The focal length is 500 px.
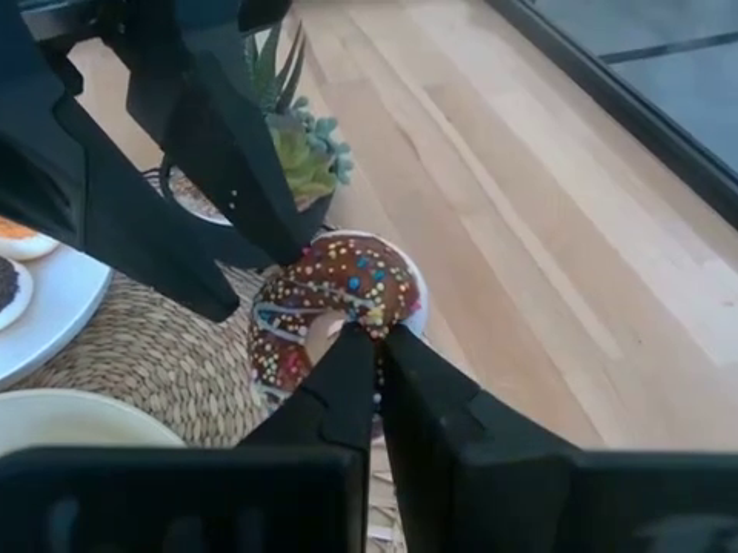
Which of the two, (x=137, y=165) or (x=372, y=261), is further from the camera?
(x=137, y=165)

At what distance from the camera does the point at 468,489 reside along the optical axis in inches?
2.21

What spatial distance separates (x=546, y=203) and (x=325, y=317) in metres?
0.31

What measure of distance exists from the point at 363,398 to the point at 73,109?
7.6 centimetres

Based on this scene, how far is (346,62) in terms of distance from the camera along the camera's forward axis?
0.48m

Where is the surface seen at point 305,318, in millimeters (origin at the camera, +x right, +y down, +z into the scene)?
(-15, 10, 115)

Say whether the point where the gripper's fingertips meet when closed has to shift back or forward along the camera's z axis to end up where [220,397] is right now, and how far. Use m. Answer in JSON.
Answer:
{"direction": "forward", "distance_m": 0.150}

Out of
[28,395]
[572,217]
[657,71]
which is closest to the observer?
[28,395]

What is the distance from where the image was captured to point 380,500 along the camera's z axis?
24.1 centimetres

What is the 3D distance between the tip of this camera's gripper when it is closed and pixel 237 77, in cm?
7.3

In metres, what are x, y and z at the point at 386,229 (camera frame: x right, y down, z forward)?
(0.011, -0.033, 0.350)

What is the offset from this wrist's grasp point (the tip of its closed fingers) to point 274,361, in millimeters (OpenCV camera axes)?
(-23, 2, 8)

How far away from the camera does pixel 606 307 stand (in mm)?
331

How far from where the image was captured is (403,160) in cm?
39.8

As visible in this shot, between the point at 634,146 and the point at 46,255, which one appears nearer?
the point at 46,255

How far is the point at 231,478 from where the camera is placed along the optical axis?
0.113 feet

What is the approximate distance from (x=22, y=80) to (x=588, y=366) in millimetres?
304

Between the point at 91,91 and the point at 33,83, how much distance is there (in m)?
0.40

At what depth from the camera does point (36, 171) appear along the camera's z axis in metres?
0.09

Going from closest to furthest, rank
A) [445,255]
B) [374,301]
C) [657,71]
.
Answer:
[374,301] < [445,255] < [657,71]

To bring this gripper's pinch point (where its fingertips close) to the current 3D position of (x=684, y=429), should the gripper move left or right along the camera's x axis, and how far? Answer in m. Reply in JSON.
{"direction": "right", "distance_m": 0.172}

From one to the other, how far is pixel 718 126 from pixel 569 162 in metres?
1.92

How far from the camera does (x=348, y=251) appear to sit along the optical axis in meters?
0.12

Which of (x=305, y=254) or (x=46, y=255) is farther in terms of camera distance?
(x=46, y=255)

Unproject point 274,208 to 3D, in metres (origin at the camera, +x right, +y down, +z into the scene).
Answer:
(-0.022, -0.016, 0.114)

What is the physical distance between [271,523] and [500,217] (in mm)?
354

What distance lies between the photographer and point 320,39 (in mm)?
498
